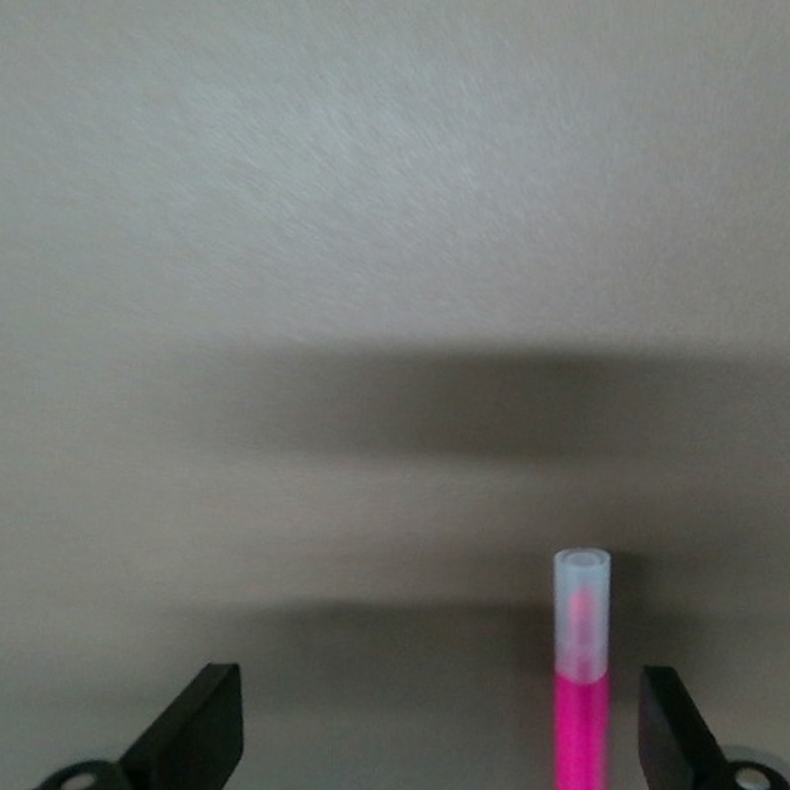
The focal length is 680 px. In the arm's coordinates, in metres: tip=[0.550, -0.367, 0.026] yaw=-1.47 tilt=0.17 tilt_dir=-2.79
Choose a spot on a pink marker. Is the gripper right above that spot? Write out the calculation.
Pink marker: pixel (578, 700)
Where the gripper would land: (444, 613)
Error right in the picture ~ 0.038 m
Error up in the picture ~ -0.026 m
Picture right, in the arm's axes = (cos(yaw), sin(yaw)) = (cos(-1.47), sin(-1.47)) = (0.101, -0.995)
Picture up, in the arm's axes = (-sin(yaw), cos(yaw)) = (0.995, 0.101)
Move = error right * picture right + error up * picture up = 0.038 * (0.101, -0.995) + (-0.026) * (0.995, 0.101) = (-0.022, -0.040) m
Goal = tip + move = (0.550, -0.367) + (-0.022, -0.040) = (0.528, -0.407) m
Distance to move = sqrt((-0.022)**2 + (-0.040)**2) = 0.046 m
Lined up (within 0.02 m)? 0.046 >= 0.02, so no
